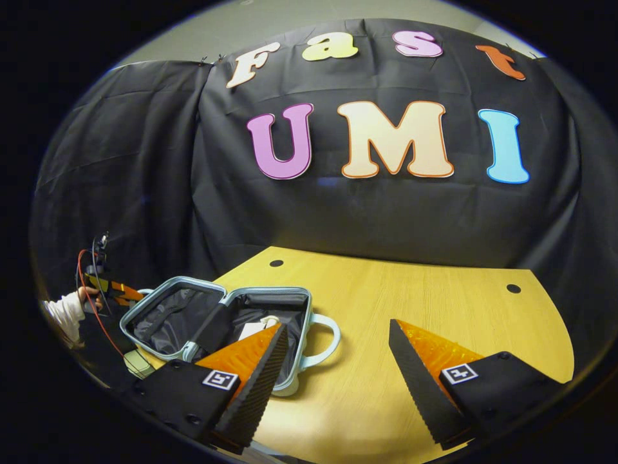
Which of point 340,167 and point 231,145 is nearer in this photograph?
point 340,167

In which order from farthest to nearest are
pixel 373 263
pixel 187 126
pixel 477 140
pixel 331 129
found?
pixel 187 126, pixel 373 263, pixel 331 129, pixel 477 140

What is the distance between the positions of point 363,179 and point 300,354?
0.606 meters

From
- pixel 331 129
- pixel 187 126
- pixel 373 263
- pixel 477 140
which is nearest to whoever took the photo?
pixel 477 140

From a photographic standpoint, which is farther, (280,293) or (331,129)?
(331,129)

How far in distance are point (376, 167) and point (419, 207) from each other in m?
0.207

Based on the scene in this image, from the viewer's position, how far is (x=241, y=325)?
455 millimetres

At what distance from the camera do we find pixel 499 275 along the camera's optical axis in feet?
1.555

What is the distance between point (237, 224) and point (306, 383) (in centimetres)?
84.1

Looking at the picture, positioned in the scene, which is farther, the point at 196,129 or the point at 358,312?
the point at 196,129

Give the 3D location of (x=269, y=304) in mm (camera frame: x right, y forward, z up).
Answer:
(-110, 513, -216)

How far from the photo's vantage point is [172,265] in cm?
91.6

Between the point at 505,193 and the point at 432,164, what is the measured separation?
0.284 metres

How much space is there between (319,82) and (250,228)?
793mm

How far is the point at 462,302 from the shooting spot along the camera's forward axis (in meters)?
0.422

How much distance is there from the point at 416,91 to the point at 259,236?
3.118 feet

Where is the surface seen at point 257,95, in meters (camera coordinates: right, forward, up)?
(-0.259, 0.718, 0.694)

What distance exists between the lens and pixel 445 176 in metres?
0.530

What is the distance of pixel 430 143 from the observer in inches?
20.49

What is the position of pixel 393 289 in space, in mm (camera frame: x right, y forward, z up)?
(250, 562, -196)

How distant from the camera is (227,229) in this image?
3.345 ft

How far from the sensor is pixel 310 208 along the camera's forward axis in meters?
0.784

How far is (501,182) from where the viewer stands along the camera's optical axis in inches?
16.94
